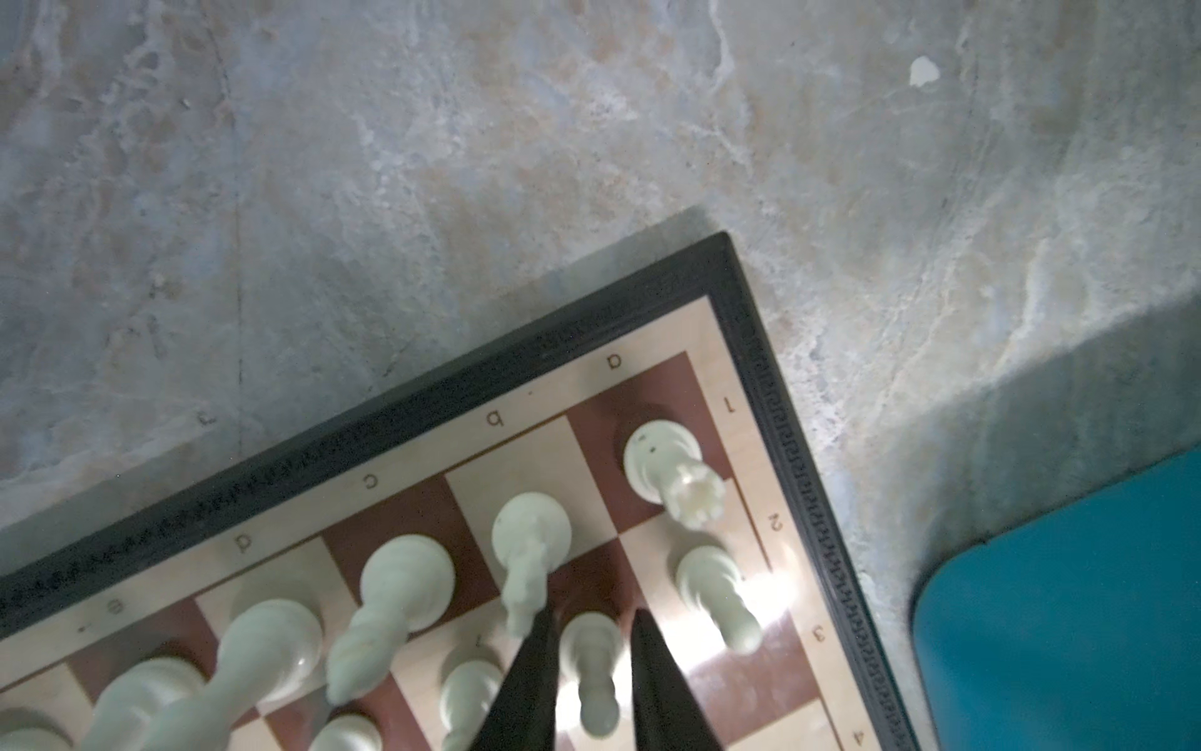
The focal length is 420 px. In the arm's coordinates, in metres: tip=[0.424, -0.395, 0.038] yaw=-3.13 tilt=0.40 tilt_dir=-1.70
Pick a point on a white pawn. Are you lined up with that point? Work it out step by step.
White pawn: at (588, 656)
Where the gripper would land: (586, 606)
Offset right in the picture: about 0.000 m
Offset up in the picture: about -0.007 m
Picture right, in the arm's axes = (cos(yaw), sin(yaw)) = (cos(-3.13), sin(-3.13)) = (-1.000, -0.012)
Picture up, in the arm's axes = (-sin(yaw), cos(yaw)) = (0.012, -1.000)
Move = offset right * picture right + offset up * picture up = 0.000 * (-1.000, -0.012) + (-0.007) * (0.012, -1.000) = (0.000, 0.007) m
Goal = tip + move = (0.424, -0.395) + (0.000, 0.007) = (0.424, -0.388) m
Length of the move = sqrt(0.000^2 + 0.007^2) = 0.007 m
Lined up (within 0.02 m)? 0.007 < 0.02, so yes
